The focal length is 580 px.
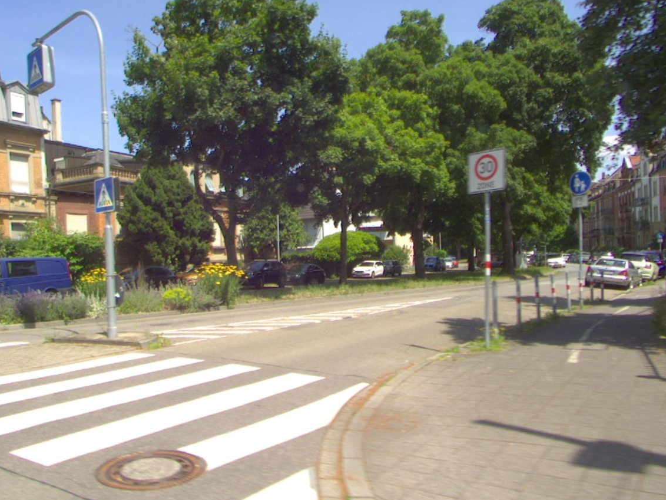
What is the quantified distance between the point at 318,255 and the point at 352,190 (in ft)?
71.5

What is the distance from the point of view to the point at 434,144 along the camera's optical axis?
1016 inches

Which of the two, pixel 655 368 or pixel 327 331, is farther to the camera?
pixel 327 331

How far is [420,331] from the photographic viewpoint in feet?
40.3

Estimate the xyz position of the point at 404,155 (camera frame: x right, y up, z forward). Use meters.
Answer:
(3.12, 4.07, 26.79)

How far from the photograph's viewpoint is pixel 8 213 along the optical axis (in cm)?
2526

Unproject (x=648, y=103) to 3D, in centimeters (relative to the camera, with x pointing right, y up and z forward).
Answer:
(473, 213, 956)

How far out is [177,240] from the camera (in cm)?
3018

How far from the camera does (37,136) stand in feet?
88.4

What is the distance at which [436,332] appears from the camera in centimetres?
1198

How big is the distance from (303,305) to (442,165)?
10853 millimetres

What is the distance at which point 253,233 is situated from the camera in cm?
4234

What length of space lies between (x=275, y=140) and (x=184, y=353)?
14.5 meters

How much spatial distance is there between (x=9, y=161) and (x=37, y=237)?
12.3 feet

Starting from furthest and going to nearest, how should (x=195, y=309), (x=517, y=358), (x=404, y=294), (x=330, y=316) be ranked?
(x=404, y=294), (x=195, y=309), (x=330, y=316), (x=517, y=358)

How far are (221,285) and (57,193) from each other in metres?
14.2

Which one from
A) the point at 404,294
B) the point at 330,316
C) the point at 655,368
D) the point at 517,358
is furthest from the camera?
the point at 404,294

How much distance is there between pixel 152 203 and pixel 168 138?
30.4 feet

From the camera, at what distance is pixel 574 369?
7335 mm

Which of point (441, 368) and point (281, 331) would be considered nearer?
point (441, 368)

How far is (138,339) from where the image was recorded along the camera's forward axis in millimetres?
9792

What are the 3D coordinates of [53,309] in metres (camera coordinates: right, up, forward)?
(-7.49, -1.53, 14.63)

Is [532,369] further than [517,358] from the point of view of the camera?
No
